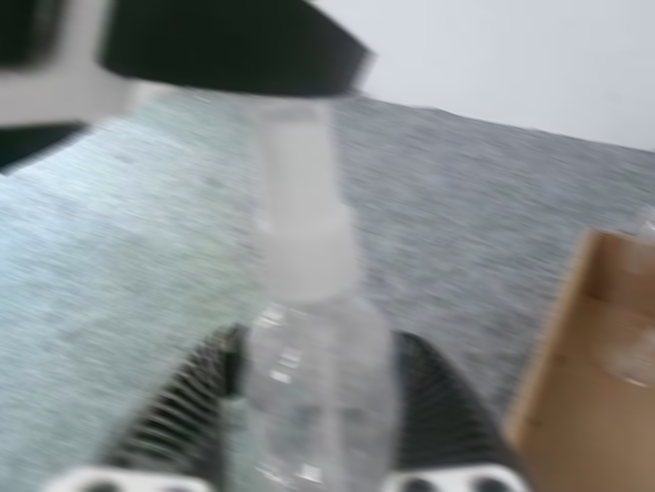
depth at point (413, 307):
32 cm
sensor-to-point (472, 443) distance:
8 cm
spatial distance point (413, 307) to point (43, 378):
26 cm
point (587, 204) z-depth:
36 cm
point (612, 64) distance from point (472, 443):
39 cm
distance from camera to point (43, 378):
32 cm
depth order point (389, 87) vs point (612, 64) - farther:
Point (389, 87)
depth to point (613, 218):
34 cm
